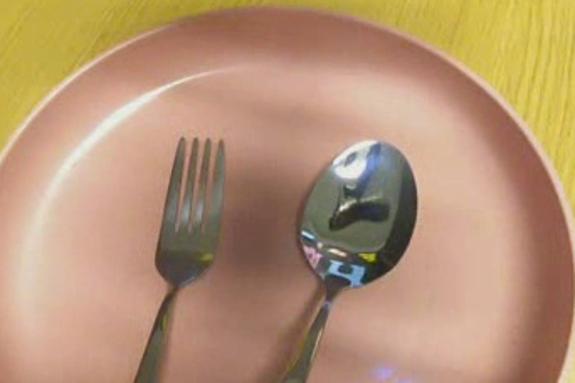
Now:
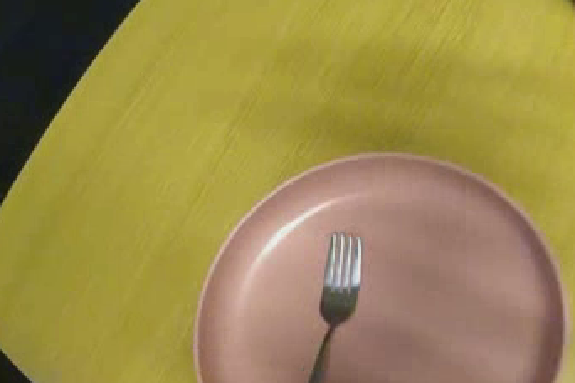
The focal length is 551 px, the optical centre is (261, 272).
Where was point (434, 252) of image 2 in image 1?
[310, 146]
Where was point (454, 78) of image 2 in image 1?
out of view
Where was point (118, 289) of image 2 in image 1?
out of view
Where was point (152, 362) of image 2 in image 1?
out of view
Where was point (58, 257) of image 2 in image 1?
out of view
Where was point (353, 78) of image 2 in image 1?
out of view
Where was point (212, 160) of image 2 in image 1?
out of view
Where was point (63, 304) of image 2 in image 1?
out of view
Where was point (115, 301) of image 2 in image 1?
out of view
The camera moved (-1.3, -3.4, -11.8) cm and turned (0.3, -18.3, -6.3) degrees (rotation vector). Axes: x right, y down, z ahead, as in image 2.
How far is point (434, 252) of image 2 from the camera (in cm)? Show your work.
Match in image 1: (310, 146)
Lens distortion: too large to triangulate
Estimated depth ≈ 30.0 cm
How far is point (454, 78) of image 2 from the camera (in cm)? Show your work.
Match in image 1: out of view, so can't triangulate
Estimated depth ≈ 32.9 cm
